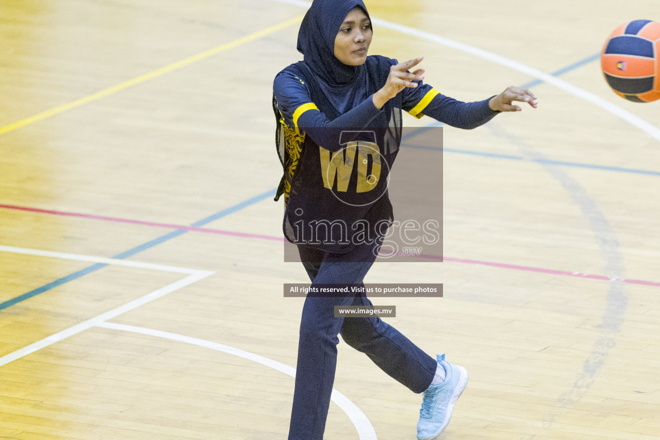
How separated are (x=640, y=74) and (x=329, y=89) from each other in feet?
9.35

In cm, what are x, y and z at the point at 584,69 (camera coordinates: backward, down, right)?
(-2319, -132, 224)

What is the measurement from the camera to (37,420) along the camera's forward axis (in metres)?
12.6

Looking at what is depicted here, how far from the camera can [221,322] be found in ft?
48.2

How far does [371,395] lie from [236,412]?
2.45 feet

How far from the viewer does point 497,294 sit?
50.4 ft

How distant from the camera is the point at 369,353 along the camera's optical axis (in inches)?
459

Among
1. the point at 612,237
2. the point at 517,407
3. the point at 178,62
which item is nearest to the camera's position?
the point at 517,407

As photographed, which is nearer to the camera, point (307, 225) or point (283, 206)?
point (307, 225)

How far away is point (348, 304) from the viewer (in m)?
11.0

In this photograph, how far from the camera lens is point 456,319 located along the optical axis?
14718 millimetres

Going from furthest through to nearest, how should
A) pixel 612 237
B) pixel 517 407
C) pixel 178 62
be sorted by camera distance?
pixel 178 62
pixel 612 237
pixel 517 407

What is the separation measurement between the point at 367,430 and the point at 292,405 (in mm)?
1156

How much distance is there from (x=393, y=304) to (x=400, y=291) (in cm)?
44

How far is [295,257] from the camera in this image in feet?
54.2

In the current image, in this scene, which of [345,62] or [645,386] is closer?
[345,62]

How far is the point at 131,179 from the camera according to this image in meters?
18.9

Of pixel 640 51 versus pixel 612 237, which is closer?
pixel 640 51

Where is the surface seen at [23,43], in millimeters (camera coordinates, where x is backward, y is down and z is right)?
(-24915, -1664, -2888)

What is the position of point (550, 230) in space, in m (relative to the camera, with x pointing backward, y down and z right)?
(-17.09, 0.07, 1.43)

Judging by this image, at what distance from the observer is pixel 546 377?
13385mm

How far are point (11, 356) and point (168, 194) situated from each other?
4.68 m

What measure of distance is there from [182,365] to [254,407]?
965mm
